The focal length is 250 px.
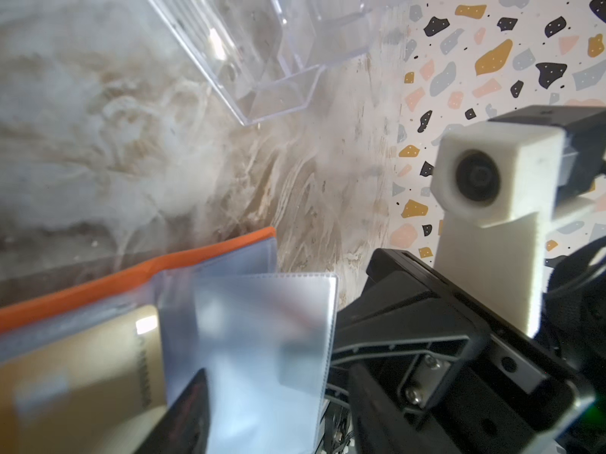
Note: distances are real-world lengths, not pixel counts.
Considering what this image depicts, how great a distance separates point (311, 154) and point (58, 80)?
0.148m

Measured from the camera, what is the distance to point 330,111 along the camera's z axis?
0.709ft

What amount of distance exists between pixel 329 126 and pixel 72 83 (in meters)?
0.181

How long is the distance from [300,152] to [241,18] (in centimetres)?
7.7

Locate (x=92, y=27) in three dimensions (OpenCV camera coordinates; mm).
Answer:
(-56, -49, 65)

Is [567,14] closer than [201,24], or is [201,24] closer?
[201,24]

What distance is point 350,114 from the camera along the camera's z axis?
0.264 meters

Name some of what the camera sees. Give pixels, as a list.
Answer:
- transparent acrylic rack (267, 59)
- clear sleeve (263, 334)
- gold credit card (59, 373)

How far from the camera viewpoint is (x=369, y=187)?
1.222 ft

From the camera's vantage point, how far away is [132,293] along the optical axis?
0.074 metres

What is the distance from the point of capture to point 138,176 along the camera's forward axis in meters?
0.079

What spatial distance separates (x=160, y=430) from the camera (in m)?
0.061

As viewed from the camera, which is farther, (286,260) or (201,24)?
(286,260)

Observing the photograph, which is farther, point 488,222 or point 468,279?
point 468,279

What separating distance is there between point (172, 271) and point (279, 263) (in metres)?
0.083

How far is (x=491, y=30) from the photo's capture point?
53.9cm

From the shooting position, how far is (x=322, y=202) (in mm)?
219

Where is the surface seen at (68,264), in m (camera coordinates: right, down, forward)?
(-0.063, 0.009, 0.063)
